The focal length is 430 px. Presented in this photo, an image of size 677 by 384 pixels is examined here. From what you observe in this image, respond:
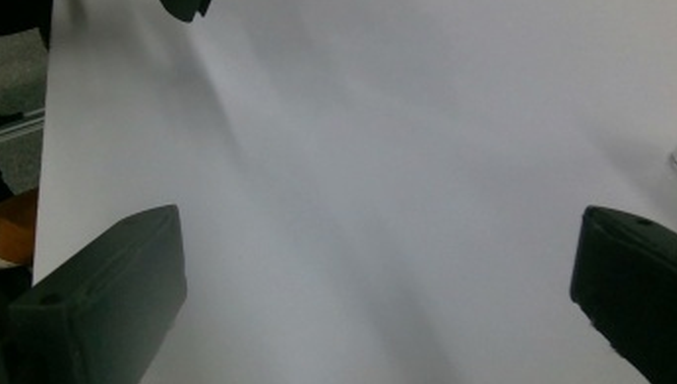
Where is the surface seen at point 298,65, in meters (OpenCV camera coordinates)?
(-0.025, -0.078, 0.264)

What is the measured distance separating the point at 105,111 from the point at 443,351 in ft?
0.75

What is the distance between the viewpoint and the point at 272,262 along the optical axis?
18.9 centimetres

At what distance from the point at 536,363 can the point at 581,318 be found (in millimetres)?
27

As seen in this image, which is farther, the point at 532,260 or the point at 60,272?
the point at 532,260

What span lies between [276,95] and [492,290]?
15.8 centimetres

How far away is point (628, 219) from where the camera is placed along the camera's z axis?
81mm

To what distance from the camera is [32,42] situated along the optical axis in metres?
1.43

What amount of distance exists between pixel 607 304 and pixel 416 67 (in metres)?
0.20

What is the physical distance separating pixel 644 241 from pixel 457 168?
0.14 metres

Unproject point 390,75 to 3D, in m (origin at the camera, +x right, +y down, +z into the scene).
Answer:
(0.031, -0.068, 0.252)

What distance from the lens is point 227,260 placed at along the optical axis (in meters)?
0.19

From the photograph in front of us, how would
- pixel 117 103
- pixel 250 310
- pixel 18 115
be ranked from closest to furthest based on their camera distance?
pixel 250 310 < pixel 117 103 < pixel 18 115

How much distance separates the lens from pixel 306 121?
237 mm

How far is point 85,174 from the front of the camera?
22.8 centimetres

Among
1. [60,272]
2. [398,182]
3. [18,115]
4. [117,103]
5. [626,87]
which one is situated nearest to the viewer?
[60,272]

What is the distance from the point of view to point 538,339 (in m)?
0.16

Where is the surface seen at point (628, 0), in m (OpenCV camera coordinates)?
(0.188, -0.123, 0.274)

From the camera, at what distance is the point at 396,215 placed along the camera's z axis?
198mm

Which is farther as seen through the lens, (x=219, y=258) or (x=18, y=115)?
(x=18, y=115)

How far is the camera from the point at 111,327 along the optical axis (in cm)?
6.5

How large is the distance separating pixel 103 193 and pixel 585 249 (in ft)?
0.71

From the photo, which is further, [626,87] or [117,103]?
[117,103]
